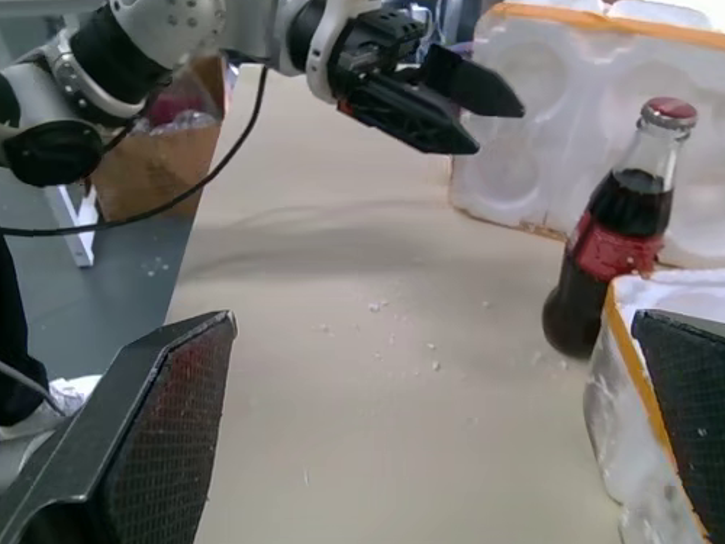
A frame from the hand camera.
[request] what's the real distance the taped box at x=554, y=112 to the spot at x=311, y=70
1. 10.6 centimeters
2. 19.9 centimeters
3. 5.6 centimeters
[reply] 2
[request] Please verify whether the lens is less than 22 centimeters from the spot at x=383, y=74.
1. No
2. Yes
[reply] 1
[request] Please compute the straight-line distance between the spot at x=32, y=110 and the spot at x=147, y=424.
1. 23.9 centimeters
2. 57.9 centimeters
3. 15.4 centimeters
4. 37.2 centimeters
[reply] 4
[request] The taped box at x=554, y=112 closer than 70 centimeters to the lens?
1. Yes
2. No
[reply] 1
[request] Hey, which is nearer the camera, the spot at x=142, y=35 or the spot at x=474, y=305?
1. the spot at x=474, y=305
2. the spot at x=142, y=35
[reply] 2
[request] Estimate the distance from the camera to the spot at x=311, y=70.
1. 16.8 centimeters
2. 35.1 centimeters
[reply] 2
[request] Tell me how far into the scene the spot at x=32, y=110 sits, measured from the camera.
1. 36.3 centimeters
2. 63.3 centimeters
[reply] 1
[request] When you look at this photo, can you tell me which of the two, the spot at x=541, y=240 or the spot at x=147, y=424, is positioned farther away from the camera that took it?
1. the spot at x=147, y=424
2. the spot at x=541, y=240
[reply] 2
